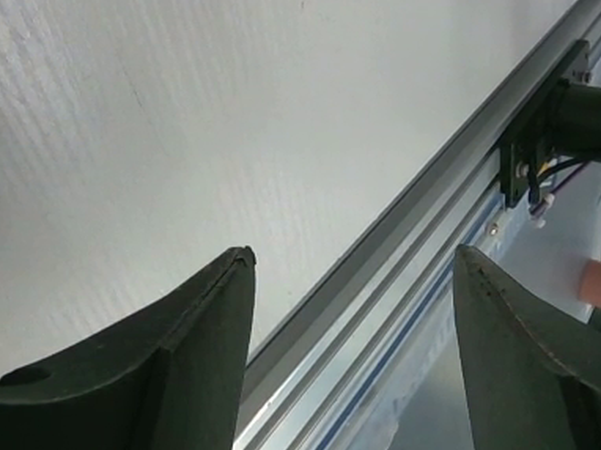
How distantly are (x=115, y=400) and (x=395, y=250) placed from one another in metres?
0.294

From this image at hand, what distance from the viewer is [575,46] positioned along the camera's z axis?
21.09 inches

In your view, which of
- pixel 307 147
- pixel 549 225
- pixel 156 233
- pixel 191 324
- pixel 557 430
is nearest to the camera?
pixel 557 430

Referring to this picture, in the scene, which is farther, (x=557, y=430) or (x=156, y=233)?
(x=156, y=233)

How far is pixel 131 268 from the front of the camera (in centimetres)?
20.0

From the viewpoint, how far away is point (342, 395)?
340 mm

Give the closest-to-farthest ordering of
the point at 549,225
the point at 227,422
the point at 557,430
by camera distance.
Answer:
the point at 557,430, the point at 227,422, the point at 549,225

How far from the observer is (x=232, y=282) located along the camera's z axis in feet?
0.412

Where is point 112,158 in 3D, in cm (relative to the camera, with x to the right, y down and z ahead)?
(-5.4, -2.0, 18.2)

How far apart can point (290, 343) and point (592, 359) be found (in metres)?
0.221

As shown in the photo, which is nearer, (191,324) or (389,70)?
(191,324)

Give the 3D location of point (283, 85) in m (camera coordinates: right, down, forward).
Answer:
(-0.006, -0.054, 0.235)

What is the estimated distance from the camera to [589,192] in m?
0.766

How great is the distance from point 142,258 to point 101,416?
0.141 m

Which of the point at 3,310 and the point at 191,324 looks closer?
the point at 191,324

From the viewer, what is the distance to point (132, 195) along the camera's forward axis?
0.192 meters

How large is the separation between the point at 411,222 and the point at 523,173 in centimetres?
16.1

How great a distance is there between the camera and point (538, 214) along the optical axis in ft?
1.859

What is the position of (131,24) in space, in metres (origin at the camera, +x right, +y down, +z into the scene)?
(-0.048, -0.057, 0.174)

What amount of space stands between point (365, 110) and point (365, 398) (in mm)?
172

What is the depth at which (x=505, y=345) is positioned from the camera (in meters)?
0.096

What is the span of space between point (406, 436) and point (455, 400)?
0.095m

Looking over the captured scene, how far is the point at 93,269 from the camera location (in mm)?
188
